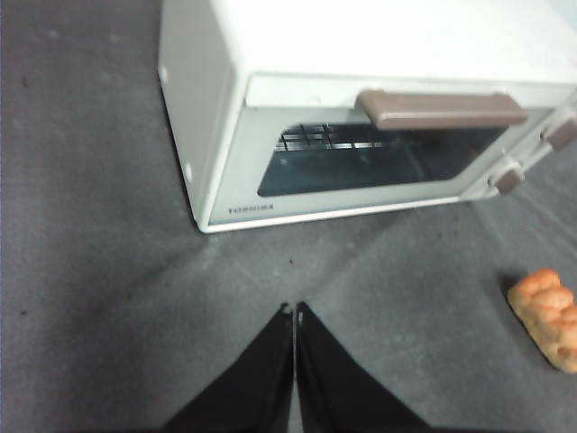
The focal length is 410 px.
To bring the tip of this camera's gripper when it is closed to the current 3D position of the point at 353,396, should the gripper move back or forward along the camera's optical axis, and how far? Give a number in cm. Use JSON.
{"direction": "back", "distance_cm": 6.0}

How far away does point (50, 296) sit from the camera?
12.28 inches

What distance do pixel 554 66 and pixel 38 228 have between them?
1.438 ft

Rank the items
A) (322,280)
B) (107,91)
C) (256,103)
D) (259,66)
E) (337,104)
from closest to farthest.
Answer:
1. (259,66)
2. (256,103)
3. (337,104)
4. (322,280)
5. (107,91)

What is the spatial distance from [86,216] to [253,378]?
328 mm

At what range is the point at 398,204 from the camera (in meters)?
0.442

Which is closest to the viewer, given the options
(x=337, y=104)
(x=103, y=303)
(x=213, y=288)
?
(x=337, y=104)

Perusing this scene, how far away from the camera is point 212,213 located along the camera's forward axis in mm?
331

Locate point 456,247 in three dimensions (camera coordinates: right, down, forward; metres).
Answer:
(0.187, 0.035, 0.475)

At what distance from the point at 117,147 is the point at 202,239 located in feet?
0.426

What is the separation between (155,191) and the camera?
39.2 cm

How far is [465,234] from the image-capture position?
1.616 feet

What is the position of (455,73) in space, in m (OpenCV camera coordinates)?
(0.107, -0.096, 0.274)

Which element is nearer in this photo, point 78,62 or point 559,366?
point 559,366

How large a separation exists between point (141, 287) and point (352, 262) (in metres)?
0.202

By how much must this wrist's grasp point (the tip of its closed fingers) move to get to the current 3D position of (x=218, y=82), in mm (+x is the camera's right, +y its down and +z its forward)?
(-46, -108, 114)

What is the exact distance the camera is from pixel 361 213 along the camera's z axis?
43.1 cm

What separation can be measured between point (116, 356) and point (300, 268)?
6.80 inches

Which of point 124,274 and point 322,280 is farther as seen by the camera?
point 322,280

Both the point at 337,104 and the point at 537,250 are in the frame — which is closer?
the point at 337,104

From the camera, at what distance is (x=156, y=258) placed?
0.354 metres

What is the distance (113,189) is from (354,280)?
0.244 meters

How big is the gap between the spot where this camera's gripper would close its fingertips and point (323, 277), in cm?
26.7

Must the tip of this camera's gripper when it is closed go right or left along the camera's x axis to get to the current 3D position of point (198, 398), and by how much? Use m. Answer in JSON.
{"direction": "left", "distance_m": 0.017}

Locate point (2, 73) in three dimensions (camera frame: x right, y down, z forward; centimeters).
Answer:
(-29.5, -14.5, 41.2)

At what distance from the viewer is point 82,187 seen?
371 millimetres

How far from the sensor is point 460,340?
1.331 feet
